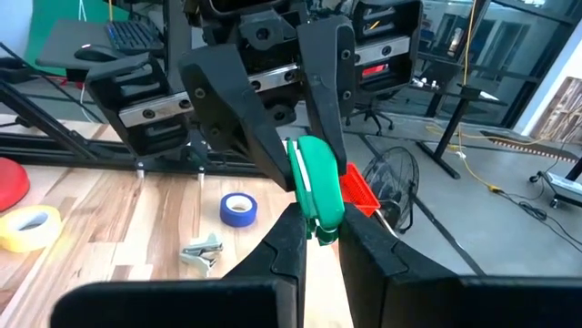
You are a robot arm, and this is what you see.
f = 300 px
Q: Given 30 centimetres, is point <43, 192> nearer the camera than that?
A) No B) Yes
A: A
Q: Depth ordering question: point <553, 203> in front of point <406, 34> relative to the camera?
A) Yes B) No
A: B
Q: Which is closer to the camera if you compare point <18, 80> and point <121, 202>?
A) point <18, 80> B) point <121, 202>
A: B
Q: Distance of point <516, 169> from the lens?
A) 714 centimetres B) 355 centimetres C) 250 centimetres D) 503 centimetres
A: B
